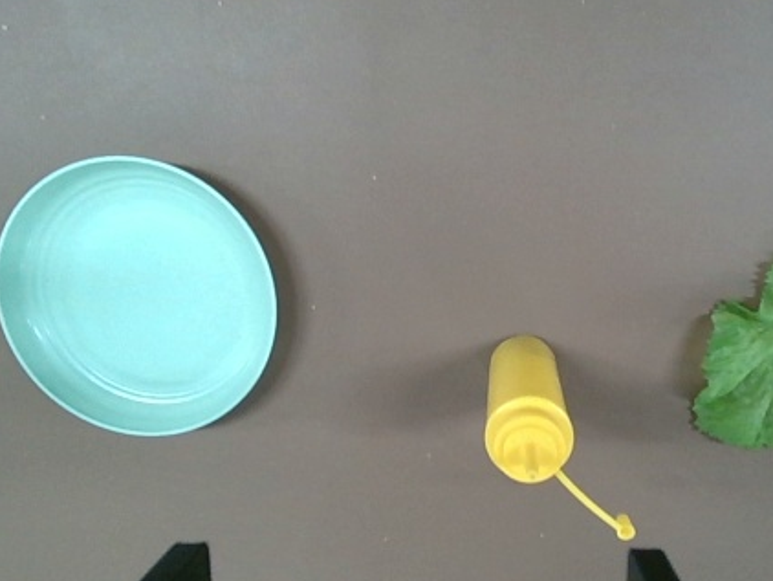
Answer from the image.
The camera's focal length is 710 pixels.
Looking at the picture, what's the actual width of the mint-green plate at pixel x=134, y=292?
roughly 19.8 cm
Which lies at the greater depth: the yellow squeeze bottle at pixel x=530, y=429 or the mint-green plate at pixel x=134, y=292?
the mint-green plate
